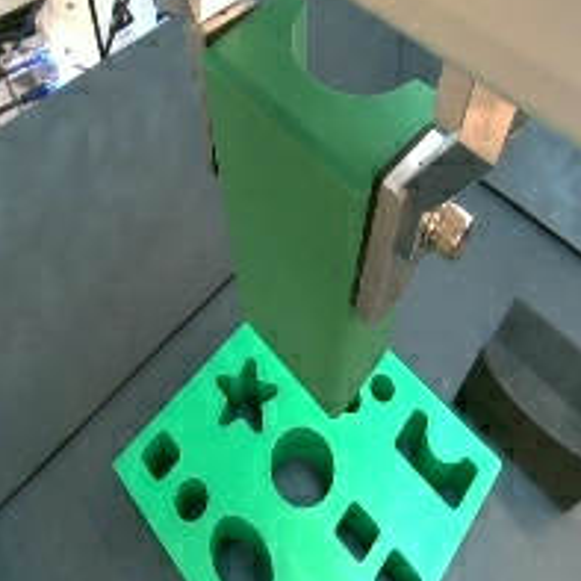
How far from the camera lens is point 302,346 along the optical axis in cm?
17.6

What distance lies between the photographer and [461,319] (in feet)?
1.692

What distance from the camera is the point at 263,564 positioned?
37.3cm

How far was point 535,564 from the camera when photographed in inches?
15.65

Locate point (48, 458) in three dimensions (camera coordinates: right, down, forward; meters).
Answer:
(-0.224, 0.117, 0.411)

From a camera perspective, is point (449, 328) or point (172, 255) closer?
point (172, 255)

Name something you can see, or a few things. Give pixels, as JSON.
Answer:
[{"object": "green block", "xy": [314, 508]}]

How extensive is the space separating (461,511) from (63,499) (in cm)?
34.0

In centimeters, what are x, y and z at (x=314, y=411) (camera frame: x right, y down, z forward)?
(2.0, 7.9, 40.0)

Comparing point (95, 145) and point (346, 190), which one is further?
point (95, 145)

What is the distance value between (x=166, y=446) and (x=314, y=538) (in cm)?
13.8

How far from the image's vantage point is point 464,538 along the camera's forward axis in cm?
40.4

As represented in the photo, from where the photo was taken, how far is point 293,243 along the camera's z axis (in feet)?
0.461

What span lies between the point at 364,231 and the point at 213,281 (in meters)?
0.405

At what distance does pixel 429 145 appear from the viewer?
11.0 centimetres

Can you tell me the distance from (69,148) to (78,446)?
0.709 feet

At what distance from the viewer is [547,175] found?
22.95 inches

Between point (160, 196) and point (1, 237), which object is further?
point (160, 196)
